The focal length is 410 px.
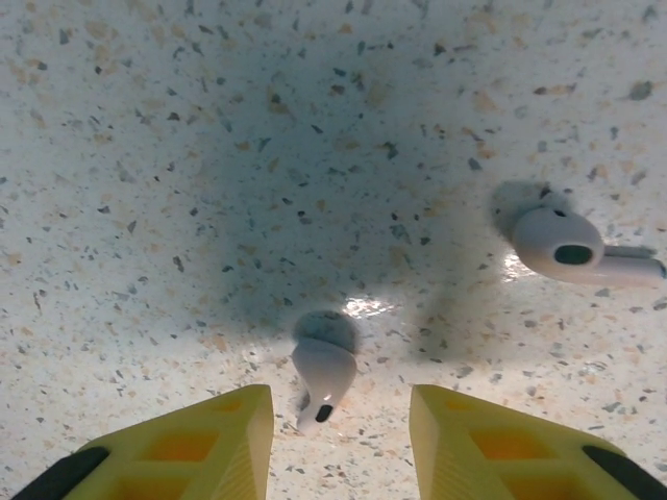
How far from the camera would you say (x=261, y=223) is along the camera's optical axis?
9.4 cm

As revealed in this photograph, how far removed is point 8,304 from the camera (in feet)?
0.382

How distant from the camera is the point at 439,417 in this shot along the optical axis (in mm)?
73

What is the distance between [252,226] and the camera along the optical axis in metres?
0.095

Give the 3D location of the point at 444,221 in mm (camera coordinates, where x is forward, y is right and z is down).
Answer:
(88, 24, -7)

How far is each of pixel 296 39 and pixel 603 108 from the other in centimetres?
5.9

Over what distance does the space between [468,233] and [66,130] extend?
0.093 meters

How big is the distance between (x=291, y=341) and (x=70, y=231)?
6.3 centimetres

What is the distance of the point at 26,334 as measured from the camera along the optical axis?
120mm

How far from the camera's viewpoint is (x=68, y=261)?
0.351 ft

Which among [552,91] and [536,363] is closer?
[552,91]

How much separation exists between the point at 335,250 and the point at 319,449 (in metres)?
0.065

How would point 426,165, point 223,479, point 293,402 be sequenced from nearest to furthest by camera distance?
point 223,479, point 426,165, point 293,402

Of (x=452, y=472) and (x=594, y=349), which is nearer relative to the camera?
(x=452, y=472)

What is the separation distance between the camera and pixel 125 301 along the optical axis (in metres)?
0.110

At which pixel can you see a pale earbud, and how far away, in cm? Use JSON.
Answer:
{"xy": [323, 375], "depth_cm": 9.7}

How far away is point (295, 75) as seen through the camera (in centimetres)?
8.0

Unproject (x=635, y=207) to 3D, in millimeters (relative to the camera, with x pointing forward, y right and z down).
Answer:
(81, 60, -9)
